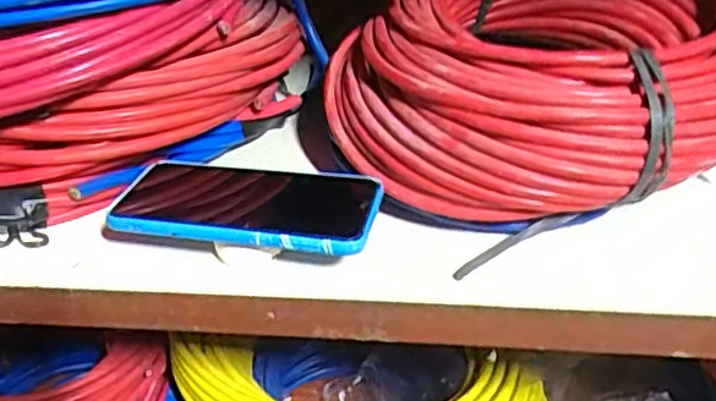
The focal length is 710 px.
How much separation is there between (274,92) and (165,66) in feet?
0.39

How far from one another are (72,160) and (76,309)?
0.327 ft

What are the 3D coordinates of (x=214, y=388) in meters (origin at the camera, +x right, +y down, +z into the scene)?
(-0.123, 0.161, 0.606)

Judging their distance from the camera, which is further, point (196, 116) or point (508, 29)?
point (508, 29)

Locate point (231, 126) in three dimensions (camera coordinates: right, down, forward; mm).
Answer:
(-94, -55, 521)

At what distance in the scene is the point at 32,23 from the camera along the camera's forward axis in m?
0.39

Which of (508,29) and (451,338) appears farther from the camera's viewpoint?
(508,29)

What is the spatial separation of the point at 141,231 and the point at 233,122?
13.9cm

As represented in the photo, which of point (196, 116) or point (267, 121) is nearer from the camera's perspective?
point (196, 116)

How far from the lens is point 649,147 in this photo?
1.228 ft

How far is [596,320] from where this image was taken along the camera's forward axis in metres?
0.39

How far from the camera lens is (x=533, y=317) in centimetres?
38.8

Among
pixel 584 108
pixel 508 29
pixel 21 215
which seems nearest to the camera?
pixel 584 108

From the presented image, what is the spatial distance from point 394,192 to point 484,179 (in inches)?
2.47

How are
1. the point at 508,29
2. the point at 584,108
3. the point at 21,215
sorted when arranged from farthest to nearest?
the point at 508,29
the point at 21,215
the point at 584,108

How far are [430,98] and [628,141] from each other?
105mm

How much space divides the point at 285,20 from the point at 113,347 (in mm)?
383

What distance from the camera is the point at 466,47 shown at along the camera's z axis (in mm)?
404

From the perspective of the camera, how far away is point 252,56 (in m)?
0.48

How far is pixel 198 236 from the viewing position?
1.313 feet

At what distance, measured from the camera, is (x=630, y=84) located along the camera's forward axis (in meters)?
0.38

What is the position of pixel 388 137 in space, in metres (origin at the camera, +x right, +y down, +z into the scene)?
(0.018, -0.038, 0.427)

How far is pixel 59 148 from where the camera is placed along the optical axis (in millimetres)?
432
